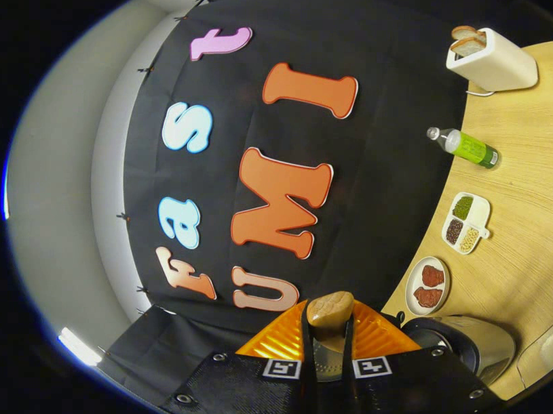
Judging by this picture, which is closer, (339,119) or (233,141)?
(339,119)

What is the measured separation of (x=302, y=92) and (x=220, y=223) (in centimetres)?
61.1

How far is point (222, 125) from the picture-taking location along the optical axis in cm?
70.7

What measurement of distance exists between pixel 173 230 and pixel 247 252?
36.9cm

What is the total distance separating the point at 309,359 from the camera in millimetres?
73

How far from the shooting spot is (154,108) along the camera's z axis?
0.75m

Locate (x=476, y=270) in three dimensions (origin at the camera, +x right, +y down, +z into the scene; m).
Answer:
(0.484, 0.190, 0.347)

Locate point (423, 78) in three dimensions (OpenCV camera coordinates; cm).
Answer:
(46.9, -50.9, 48.9)

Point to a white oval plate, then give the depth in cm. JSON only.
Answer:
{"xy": [428, 285], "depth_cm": 53.4}

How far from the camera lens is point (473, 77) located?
0.27 meters

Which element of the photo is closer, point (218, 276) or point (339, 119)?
point (339, 119)

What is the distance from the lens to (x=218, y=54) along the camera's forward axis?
2.041 feet

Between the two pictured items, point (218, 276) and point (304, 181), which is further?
point (218, 276)

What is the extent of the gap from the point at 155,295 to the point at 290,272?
0.94 metres

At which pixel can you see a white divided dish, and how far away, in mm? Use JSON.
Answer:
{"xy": [465, 223], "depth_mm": 426}

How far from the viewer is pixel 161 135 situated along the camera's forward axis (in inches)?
30.45

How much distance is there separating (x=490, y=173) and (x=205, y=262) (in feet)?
3.67

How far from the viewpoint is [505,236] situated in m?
0.27

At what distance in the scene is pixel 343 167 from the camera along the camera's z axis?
66.6 centimetres
